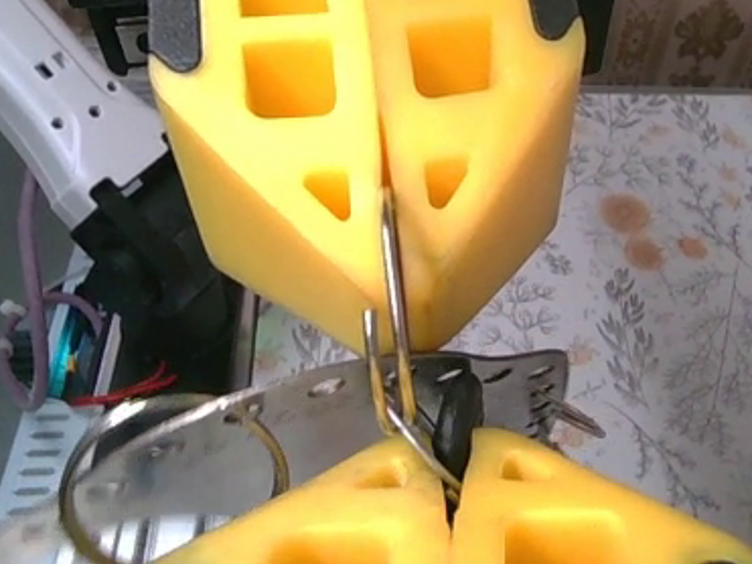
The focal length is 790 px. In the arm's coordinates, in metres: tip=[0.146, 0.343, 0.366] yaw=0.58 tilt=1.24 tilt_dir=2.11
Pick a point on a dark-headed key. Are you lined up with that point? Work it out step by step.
Dark-headed key: pixel (450, 402)
Spot straight below the gripper: (447, 475)
Error right in the picture ~ -0.001 m
Error up in the picture ~ 0.004 m
Picture right, in the arm's axes = (cos(yaw), sin(yaw)) = (cos(0.58), sin(0.58)) = (0.836, 0.548)
Picture up, in the arm's axes = (-sin(yaw), cos(yaw)) = (-0.548, 0.836)
Move = error right * picture right + error up * picture up = -0.001 * (0.836, 0.548) + 0.004 * (-0.548, 0.836) = (-0.003, 0.003) m
New position = tip + move = (0.146, 0.343) + (-0.003, 0.003) = (0.143, 0.346) m
Distance to move = sqrt((-0.003)**2 + 0.003**2) = 0.004 m
Lined up (within 0.02 m)? 0.004 < 0.02, so yes
